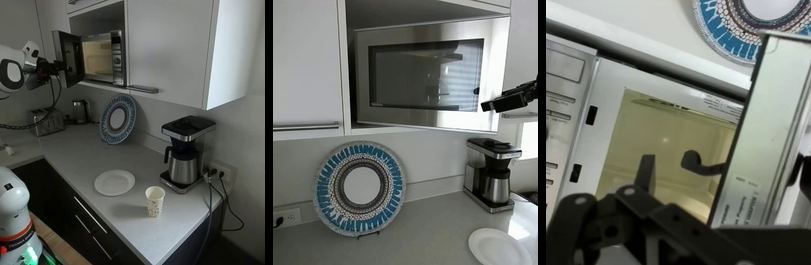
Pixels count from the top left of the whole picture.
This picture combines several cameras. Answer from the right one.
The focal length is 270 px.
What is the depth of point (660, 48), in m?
0.336
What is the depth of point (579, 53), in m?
0.321
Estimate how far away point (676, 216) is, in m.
0.091
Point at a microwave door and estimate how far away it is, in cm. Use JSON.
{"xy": [773, 128], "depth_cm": 15.3}
